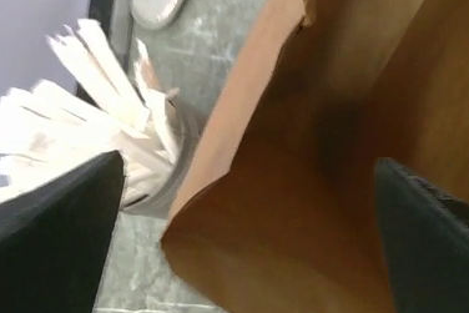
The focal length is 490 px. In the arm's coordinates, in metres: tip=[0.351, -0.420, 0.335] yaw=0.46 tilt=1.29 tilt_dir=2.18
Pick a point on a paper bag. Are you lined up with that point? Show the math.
Paper bag: at (361, 54)
Where the gripper would land if lowered vertically: (435, 255)
Error right in the image ≈ -0.042 m
Error up in the image ≈ 0.179 m
Image right, in the arm's axes = (cos(yaw), sin(yaw)) = (cos(0.46), sin(0.46)) = (0.896, 0.444)
Image up, in the arm's axes = (-sin(yaw), cos(yaw)) = (-0.444, 0.896)
Move = error right × image right + error up × image up = -0.042 × (0.896, 0.444) + 0.179 × (-0.444, 0.896) = (-0.117, 0.142) m
Goal = tip + move = (0.351, -0.420) + (-0.117, 0.142) = (0.234, -0.278) m
Length of the move = √((-0.117)² + 0.142²) = 0.184 m
Lined up (within 0.02 m)? 0.184 ≥ 0.02, so no
